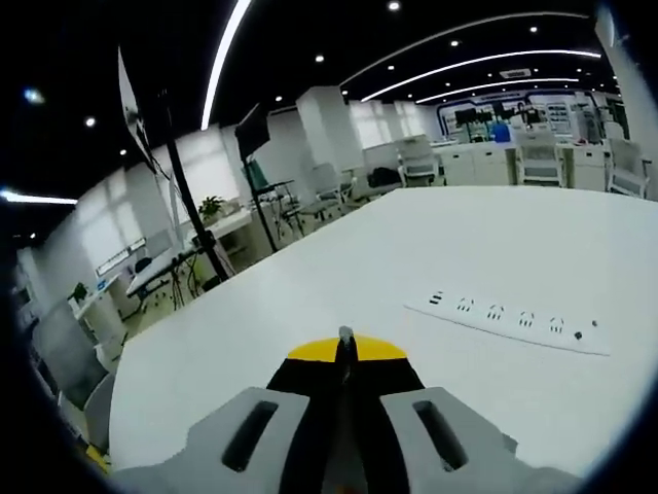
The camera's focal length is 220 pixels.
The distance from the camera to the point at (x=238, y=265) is 3.0 meters.
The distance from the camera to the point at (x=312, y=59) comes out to 2.8 meters.
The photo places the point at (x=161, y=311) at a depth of 2.4 meters.
